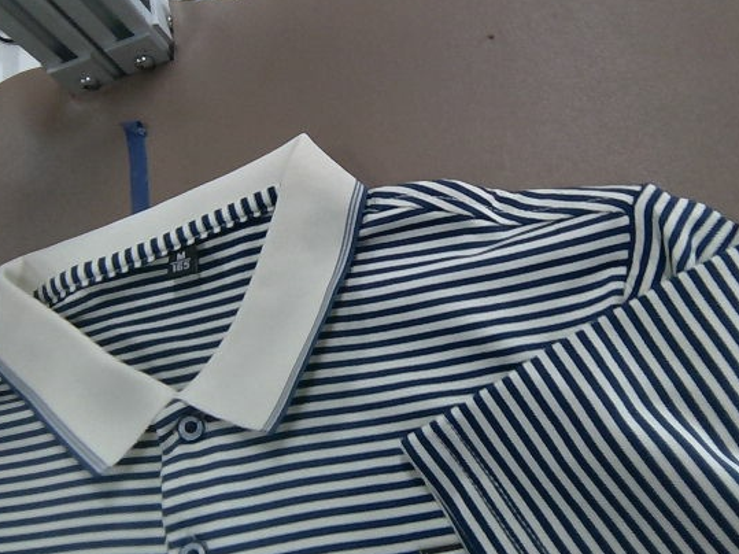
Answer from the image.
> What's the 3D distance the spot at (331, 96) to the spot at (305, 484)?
Around 179mm.
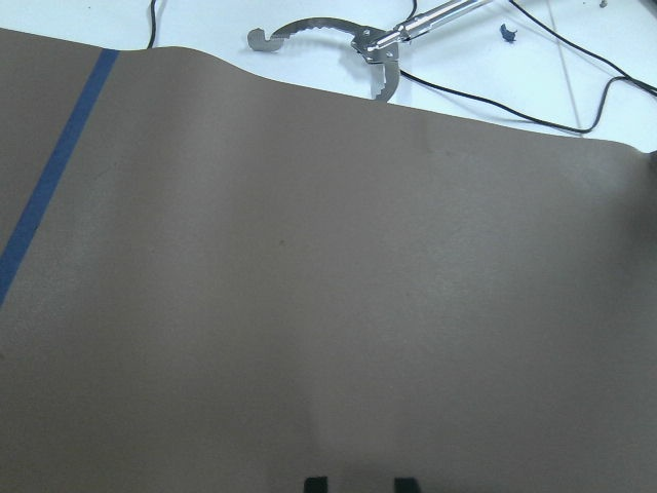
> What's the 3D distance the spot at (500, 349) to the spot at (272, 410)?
Around 118mm.
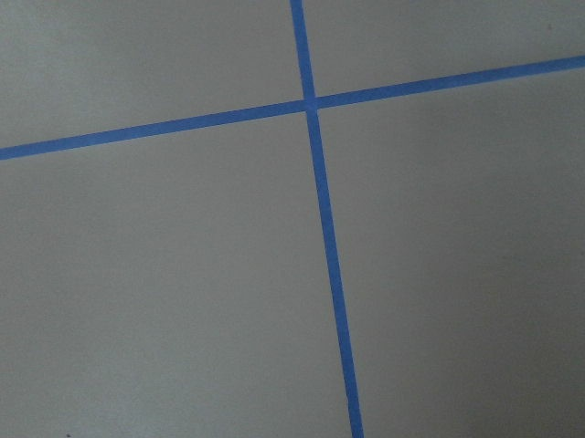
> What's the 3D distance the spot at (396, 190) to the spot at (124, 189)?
Around 232mm.
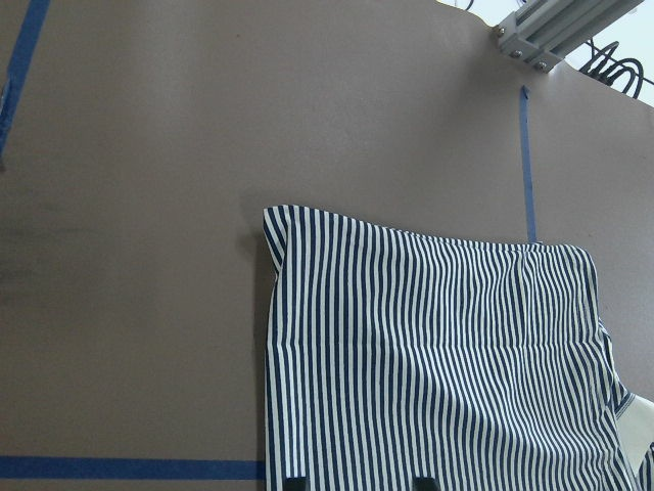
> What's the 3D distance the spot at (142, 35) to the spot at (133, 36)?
Around 6mm.
